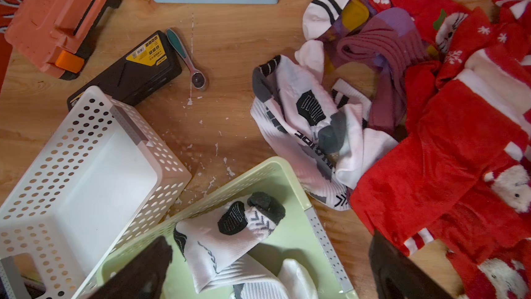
### In this image, would the black case near (129, 81) be right or left of the sock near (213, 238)?
left

### Answer farther or closer: relative to the camera, which way must the sock move to reach the black case near (129, 81)?
farther

### To get the sock to the black case near (129, 81), which way does it have to go in the frame: down or up?
up

